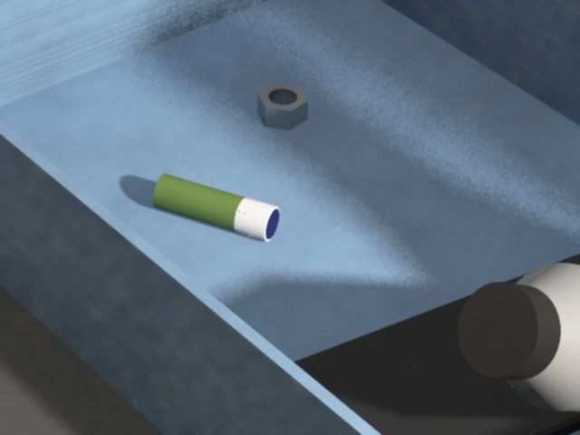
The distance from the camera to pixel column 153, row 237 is 80.1 centimeters.
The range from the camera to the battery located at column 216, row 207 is 79.9 centimeters.
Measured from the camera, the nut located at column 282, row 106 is 85.9 centimeters away.
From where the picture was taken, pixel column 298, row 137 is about 85.9 centimeters away.
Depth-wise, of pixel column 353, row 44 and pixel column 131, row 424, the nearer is pixel column 131, row 424.
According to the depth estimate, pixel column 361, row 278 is 78.4 centimeters from the camera.
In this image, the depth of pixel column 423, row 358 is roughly 73.5 centimeters.
